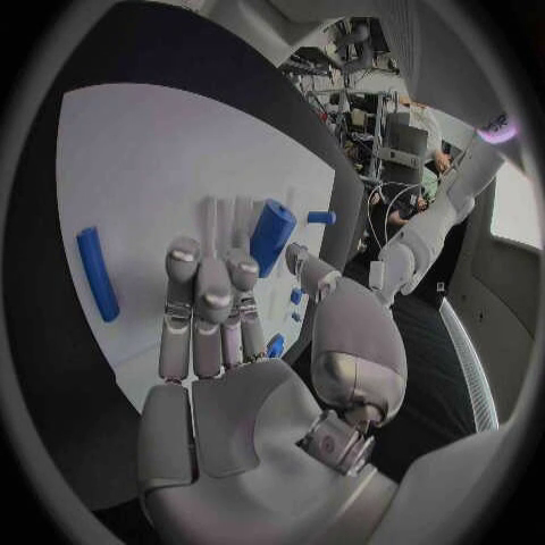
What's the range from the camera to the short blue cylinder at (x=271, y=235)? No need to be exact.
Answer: In camera coordinates, the short blue cylinder at (x=271, y=235) has a depth of 14 cm.
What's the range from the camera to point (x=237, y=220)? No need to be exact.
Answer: In camera coordinates, point (x=237, y=220) has a depth of 15 cm.
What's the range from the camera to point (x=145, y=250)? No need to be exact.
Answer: In camera coordinates, point (x=145, y=250) has a depth of 9 cm.
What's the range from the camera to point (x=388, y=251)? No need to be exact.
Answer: In camera coordinates, point (x=388, y=251) has a depth of 31 cm.
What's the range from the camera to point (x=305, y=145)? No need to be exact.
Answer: In camera coordinates, point (x=305, y=145) has a depth of 18 cm.
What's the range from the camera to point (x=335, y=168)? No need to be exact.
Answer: In camera coordinates, point (x=335, y=168) has a depth of 27 cm.
